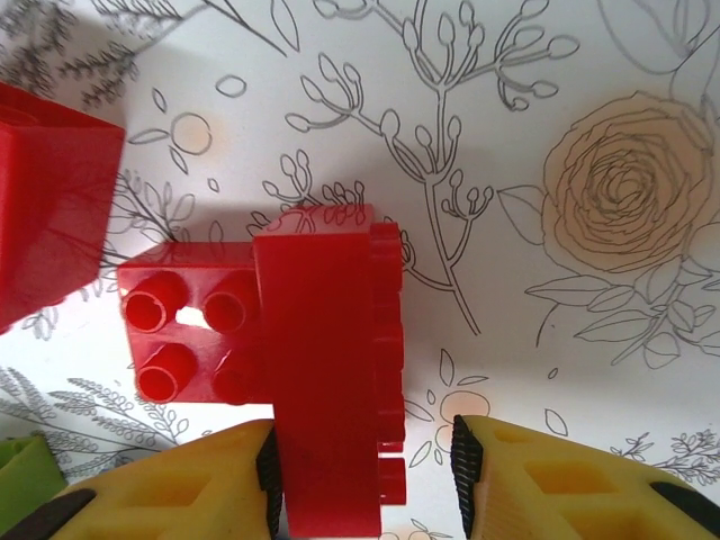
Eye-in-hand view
Question: If I drew a straight line from the spot at (352, 394) to the spot at (239, 54), how long would it be? In centimeters, please.
Answer: 7.3

Question: Could you estimate how far the spot at (242, 24) is from the camera? In centimeters, please.
Answer: 8.9

Question: Please report the distance between the lens and the spot at (692, 363). In centimeters, please.
Answer: 10.7

Question: Which has the larger depth value, the spot at (619, 429) or the spot at (18, 95)?
Answer: spot at (619, 429)

Question: How far from the spot at (18, 95) is the spot at (692, 363)? In centimeters, please.
Answer: 16.6

Question: Let me know the depth of the spot at (239, 54). In centimeters, please.
Answer: 9.1

Question: Let me know whether the spot at (352, 394) is farther from the camera than 17 cm. Reply YES or NO.
Answer: NO.

Question: Work out how far the spot at (107, 29) is from the camera's viewpoint. In centimeters, please.
Answer: 9.1

